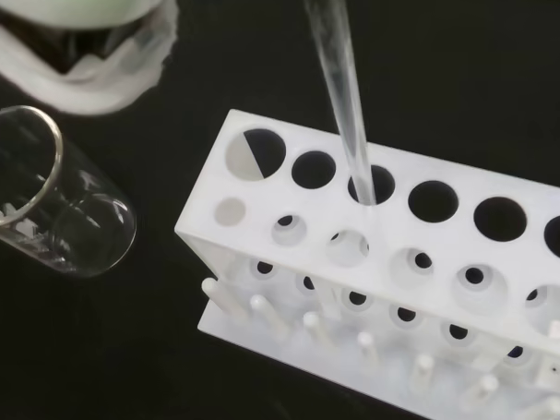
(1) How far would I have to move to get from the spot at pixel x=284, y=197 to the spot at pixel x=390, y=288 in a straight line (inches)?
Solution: 2.6 in
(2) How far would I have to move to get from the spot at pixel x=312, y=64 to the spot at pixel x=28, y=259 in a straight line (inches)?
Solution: 9.4 in
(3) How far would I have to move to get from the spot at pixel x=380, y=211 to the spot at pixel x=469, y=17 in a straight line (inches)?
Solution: 8.5 in
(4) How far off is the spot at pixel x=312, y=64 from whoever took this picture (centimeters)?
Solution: 40.7 cm
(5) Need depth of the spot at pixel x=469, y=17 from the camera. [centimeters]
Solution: 39.8 cm
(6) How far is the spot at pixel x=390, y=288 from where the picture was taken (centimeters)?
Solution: 24.2 cm
